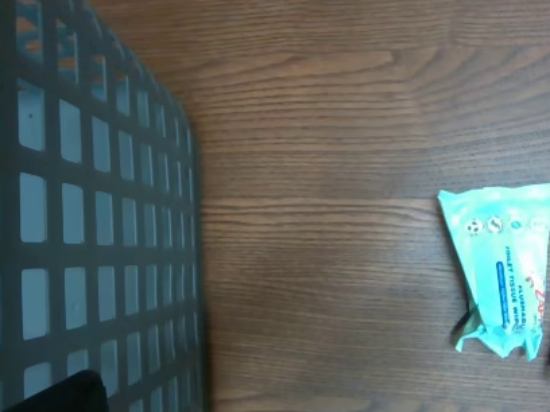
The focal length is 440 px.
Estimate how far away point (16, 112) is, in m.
0.16
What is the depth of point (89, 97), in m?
0.21
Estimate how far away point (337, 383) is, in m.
0.36
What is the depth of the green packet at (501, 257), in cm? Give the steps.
Real size ~ 12.4 cm
Edge pixels: (497, 188), (508, 353)
Size in the image = sqrt((508 - 497)**2 + (353 - 188)**2) = 165 px
Depth = focal length * real size / size in the image = 440 * 12.4 / 165 = 33.1 cm
